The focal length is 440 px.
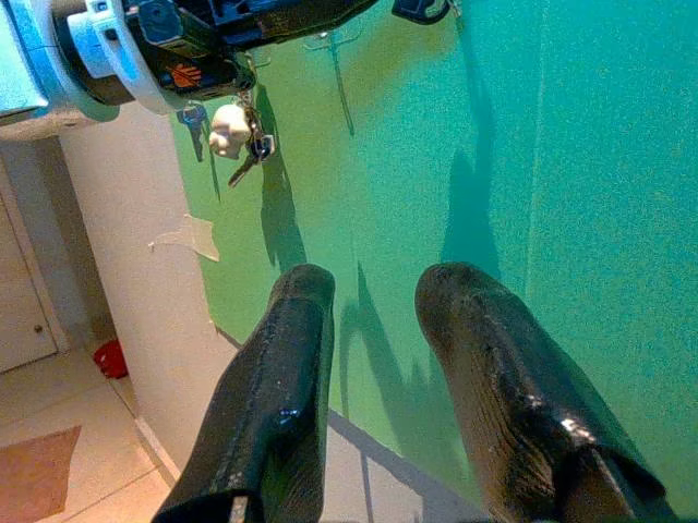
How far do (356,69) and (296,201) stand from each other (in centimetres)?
10.9

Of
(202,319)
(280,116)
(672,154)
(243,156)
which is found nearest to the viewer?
(672,154)

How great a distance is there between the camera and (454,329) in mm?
81

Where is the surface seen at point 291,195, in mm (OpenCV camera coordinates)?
(-42, -44, 318)

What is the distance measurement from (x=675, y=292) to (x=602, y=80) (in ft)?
0.254

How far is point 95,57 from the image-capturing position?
16.8 centimetres

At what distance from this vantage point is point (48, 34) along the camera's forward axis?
0.162m

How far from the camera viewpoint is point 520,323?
0.071m

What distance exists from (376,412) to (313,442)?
0.877 ft

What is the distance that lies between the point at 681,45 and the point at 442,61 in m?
0.088

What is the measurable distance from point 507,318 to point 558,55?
5.11 inches

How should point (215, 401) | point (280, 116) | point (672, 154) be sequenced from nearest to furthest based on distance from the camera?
point (215, 401), point (672, 154), point (280, 116)

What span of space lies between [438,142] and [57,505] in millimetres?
1200

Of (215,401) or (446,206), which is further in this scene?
(446,206)

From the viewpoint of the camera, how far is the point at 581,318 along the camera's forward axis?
0.585 feet

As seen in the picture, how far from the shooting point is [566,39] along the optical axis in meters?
0.154

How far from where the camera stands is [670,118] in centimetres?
13.8

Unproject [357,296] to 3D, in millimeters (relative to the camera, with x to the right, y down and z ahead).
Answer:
(5, 27, 291)

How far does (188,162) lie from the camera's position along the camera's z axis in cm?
45.0

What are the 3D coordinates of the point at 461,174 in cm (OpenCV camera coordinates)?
(5.2, -3.8, 20.3)

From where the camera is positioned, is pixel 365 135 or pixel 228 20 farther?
pixel 365 135

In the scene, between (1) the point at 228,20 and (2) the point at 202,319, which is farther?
(2) the point at 202,319

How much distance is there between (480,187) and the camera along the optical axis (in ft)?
0.648
